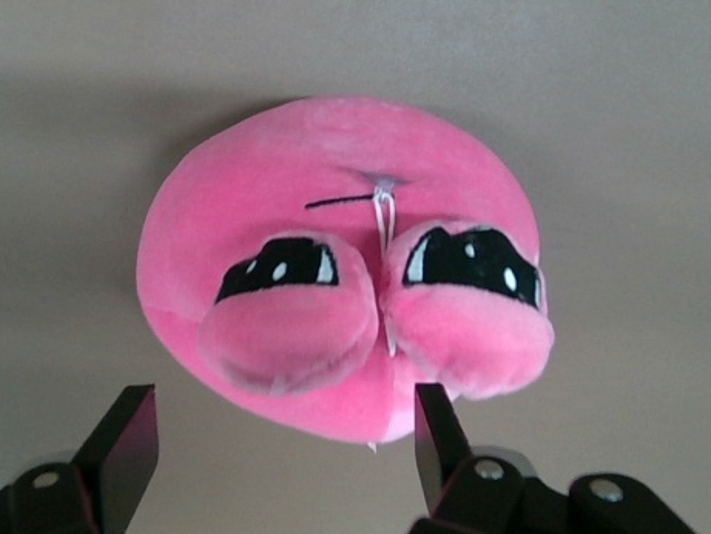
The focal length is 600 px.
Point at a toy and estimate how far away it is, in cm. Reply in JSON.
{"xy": [340, 252], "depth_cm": 20.4}
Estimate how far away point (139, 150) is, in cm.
33.3
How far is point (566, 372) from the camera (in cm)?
37.7
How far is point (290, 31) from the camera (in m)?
0.32
